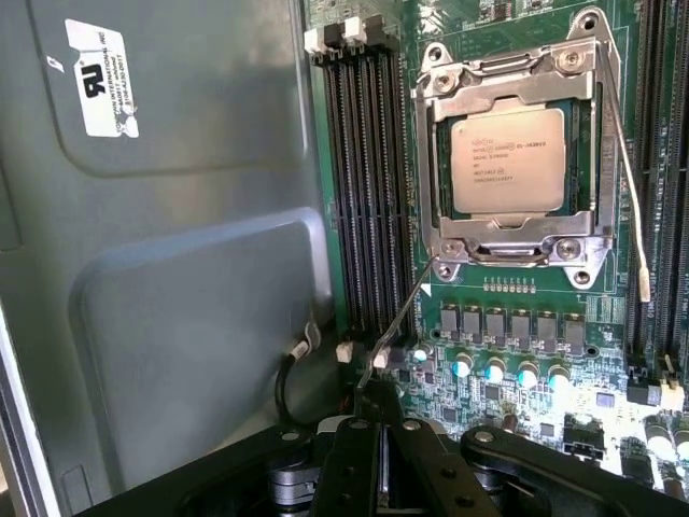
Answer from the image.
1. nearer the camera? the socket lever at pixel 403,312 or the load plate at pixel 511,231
the load plate
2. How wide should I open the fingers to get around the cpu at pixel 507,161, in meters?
0.043 m
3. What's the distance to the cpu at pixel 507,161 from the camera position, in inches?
6.6 in
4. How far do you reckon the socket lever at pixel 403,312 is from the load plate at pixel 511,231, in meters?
0.063 m
